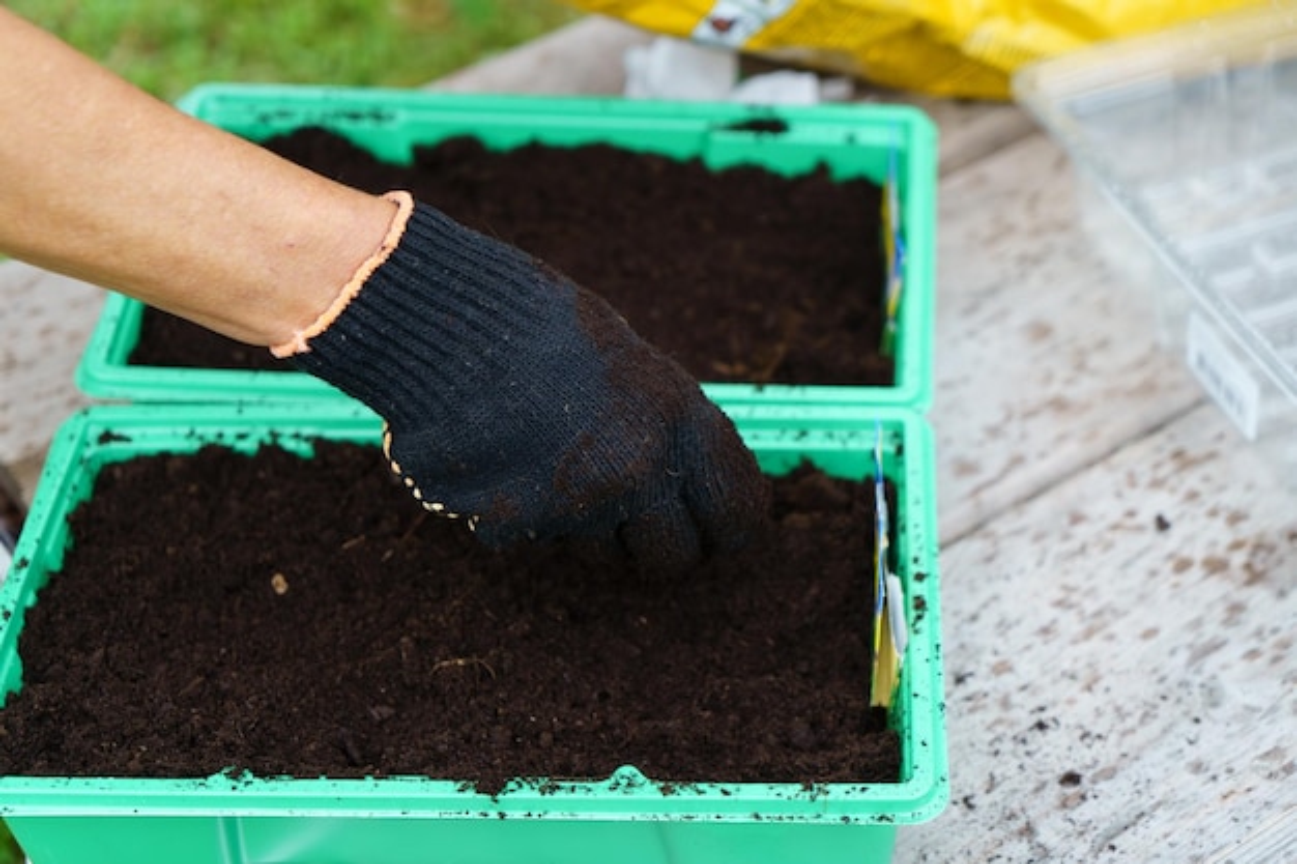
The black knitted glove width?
~91 mm
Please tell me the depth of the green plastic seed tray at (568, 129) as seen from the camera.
~1131 mm
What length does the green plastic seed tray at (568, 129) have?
~395 mm
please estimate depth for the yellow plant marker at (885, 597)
~905 mm
